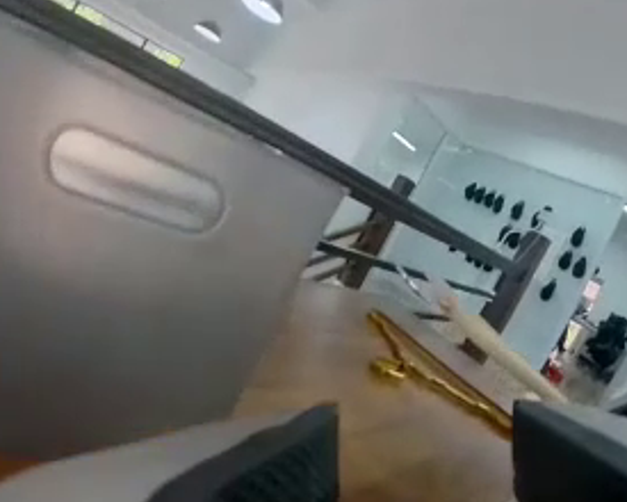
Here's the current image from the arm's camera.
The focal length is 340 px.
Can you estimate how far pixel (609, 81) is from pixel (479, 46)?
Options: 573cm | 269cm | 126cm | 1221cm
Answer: 126cm
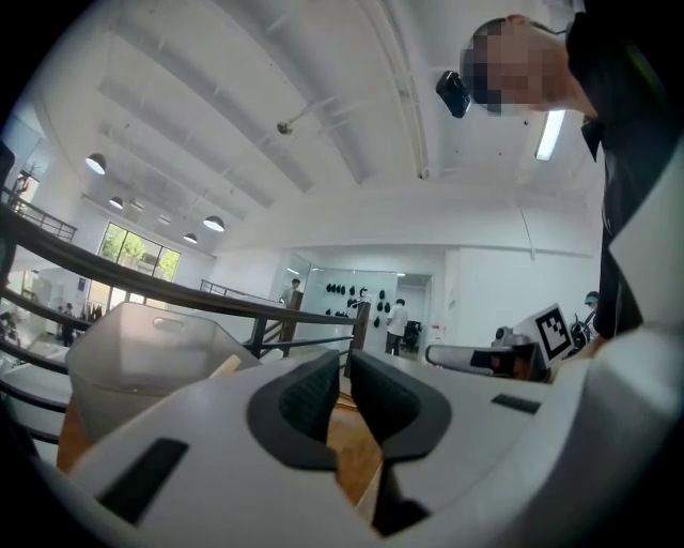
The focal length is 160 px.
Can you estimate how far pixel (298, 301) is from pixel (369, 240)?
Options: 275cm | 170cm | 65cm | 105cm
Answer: 170cm
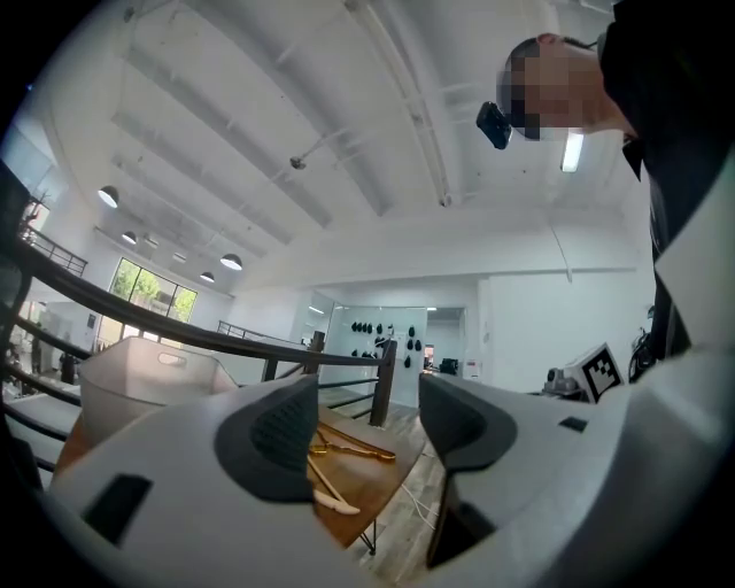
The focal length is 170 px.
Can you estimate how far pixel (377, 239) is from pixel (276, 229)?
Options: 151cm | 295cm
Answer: 295cm
